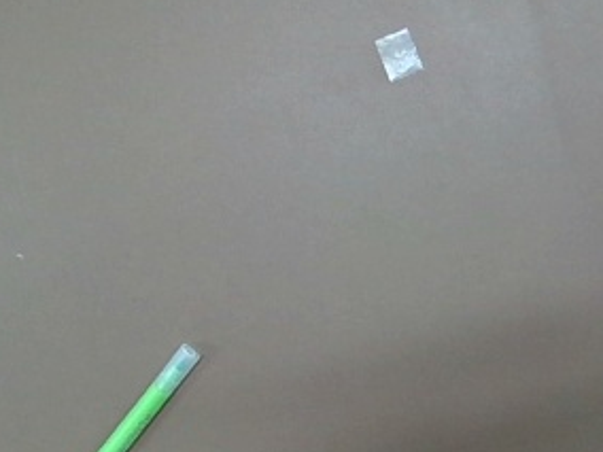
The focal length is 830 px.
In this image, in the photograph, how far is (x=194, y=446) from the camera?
1.967ft

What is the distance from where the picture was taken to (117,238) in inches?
23.59

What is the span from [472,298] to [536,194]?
8.3 centimetres

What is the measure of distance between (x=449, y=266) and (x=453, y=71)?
131mm

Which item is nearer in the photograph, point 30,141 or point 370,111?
point 370,111

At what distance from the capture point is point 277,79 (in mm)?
567

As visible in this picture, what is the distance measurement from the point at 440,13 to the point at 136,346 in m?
0.314

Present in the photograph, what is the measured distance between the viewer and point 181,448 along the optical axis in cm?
60.2

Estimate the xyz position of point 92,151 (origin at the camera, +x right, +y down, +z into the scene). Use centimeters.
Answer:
(-14.4, -5.2, 59.8)

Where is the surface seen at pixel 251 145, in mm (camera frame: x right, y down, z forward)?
(-32, -55, 575)

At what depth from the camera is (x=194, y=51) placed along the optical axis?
0.578 meters

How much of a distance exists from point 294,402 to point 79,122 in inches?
9.71

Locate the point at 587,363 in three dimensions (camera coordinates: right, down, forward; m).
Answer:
(0.194, 0.094, 0.539)

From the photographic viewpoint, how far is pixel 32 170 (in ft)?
1.995

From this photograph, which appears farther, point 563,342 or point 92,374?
point 92,374

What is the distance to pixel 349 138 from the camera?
0.561 meters

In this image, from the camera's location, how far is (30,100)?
23.78 inches

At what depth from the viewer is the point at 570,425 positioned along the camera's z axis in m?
0.544

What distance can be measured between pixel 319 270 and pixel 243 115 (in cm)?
11.8

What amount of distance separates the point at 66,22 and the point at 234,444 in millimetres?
318

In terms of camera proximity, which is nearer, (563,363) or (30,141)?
(563,363)
